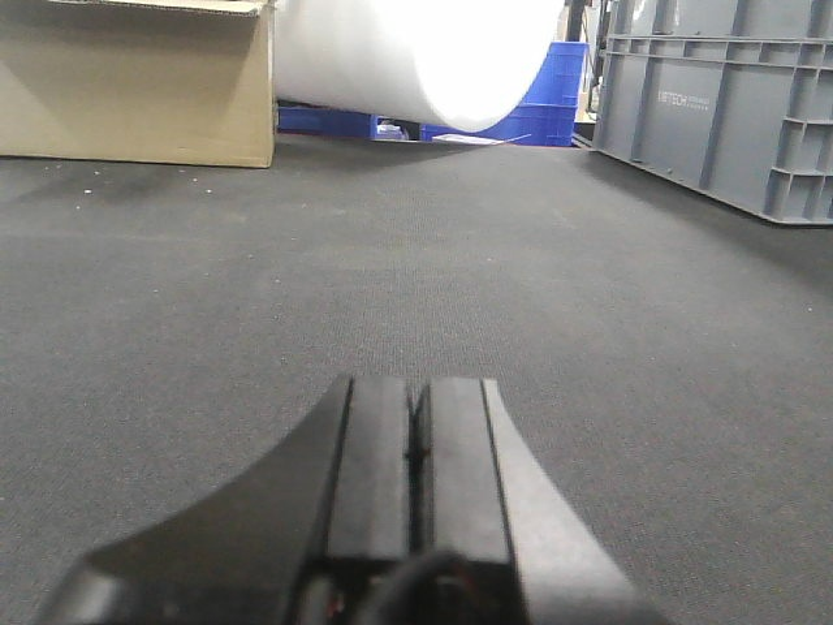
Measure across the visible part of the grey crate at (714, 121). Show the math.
Actual size ≈ 22.2 cm
Edges: (713, 195), (717, 39)
Size in pixels = √((717 - 713)² + (195 - 39)²) = 156 px
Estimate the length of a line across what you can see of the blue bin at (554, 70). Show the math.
Actual size ≈ 14.1 cm
Edges: (549, 103), (560, 42)
Size in pixels = √((560 - 549)² + (103 - 42)²) = 62 px
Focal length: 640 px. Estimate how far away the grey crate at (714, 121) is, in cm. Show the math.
Distance from the camera = focal length × actual size / size in pixels = 640 × 22.2 / 156 = 91.1 cm
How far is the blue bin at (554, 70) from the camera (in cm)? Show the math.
Distance from the camera = focal length × actual size / size in pixels = 640 × 14.1 / 62 = 145.5 cm
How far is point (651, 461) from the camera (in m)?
0.351
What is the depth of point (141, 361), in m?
0.419
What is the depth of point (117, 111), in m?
0.965
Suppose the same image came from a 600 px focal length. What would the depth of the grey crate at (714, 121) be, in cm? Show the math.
Distance from the camera = focal length × actual size / size in pixels = 600 × 22.2 / 156 = 85.4 cm
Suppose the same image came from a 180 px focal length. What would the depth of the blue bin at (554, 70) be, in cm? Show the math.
Distance from the camera = focal length × actual size / size in pixels = 180 × 14.1 / 62 = 40.9 cm
